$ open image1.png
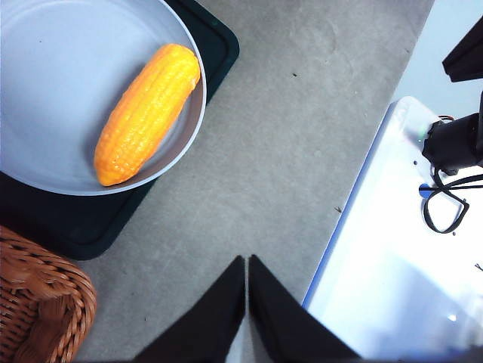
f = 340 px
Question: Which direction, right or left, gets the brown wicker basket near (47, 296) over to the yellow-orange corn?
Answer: Right

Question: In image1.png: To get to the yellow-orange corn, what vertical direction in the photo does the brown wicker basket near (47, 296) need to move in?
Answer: Up

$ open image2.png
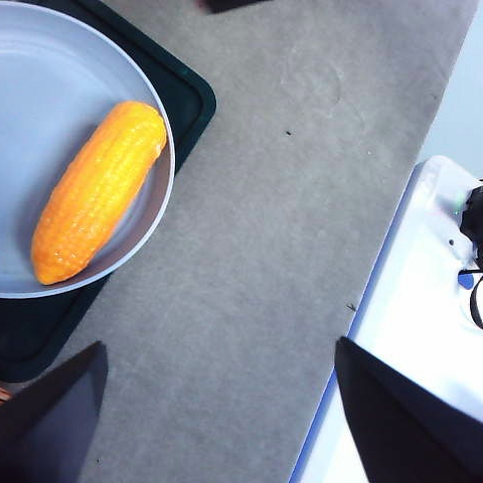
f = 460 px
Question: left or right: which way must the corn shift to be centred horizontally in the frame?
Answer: Right

